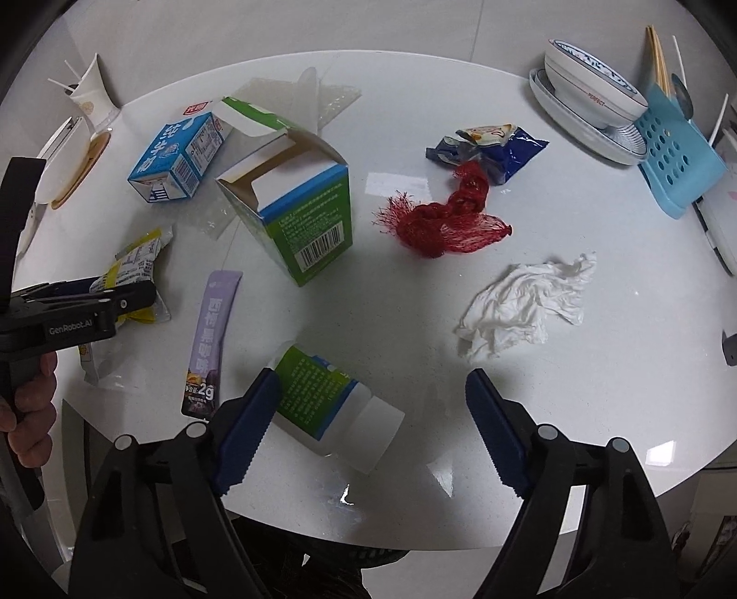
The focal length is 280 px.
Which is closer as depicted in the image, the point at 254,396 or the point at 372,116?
the point at 254,396

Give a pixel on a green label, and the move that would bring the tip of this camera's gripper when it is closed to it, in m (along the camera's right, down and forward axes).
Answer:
(332, 406), offset (-0.020, 0.010, -0.012)

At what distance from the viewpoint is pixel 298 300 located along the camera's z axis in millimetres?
174

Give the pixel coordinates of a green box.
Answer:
[295, 203]

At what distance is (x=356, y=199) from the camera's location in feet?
0.66

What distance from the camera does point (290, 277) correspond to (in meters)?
0.16

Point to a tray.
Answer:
[60,157]

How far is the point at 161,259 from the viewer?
187 mm

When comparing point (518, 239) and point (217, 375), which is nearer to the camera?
point (217, 375)

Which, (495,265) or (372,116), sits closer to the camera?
(495,265)

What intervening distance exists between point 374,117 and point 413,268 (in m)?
0.17

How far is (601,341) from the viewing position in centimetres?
16.4

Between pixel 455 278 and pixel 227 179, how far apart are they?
5.75 inches

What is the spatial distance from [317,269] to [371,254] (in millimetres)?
37

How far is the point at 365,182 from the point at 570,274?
6.27 inches

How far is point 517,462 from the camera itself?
0.208 ft

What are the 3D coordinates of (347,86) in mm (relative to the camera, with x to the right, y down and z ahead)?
(-33, -244, 257)

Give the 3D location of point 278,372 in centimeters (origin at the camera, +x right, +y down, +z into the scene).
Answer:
(-4.4, 3.3, 12.1)

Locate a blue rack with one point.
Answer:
(677,152)

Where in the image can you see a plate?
(594, 106)

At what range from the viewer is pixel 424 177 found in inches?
8.17

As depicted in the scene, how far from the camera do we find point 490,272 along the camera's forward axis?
0.18 meters
